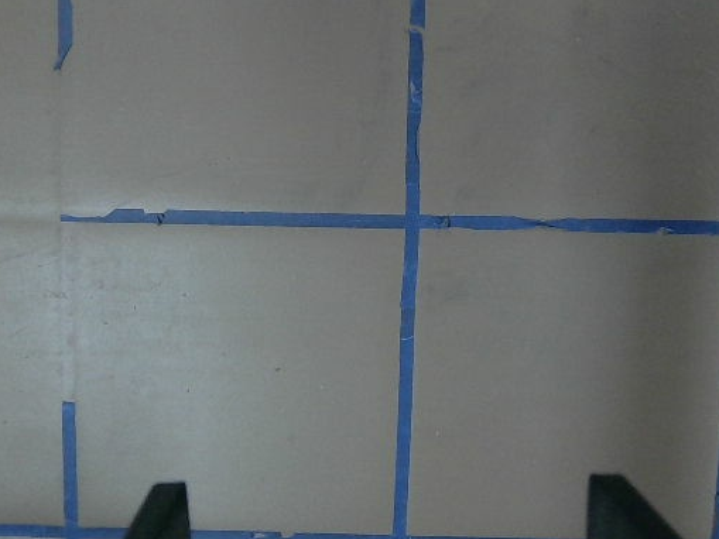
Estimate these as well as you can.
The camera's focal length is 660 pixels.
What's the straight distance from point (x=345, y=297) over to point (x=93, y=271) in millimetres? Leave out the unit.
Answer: 182
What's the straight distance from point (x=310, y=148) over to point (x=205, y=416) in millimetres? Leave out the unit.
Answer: 210
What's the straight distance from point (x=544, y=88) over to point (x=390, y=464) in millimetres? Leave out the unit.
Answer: 292
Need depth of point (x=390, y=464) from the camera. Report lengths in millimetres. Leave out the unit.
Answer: 489
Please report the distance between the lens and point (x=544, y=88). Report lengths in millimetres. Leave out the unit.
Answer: 458
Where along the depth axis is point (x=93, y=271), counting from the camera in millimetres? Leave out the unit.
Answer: 466
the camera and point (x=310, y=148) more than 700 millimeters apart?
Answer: Nope
